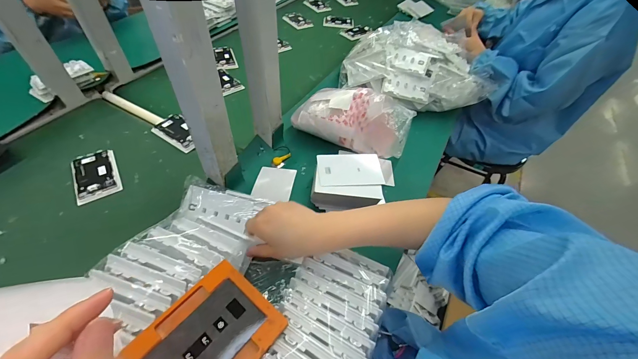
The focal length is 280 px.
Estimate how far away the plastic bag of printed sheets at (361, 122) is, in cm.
52.9
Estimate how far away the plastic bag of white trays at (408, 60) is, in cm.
63.3
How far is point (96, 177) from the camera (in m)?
0.474
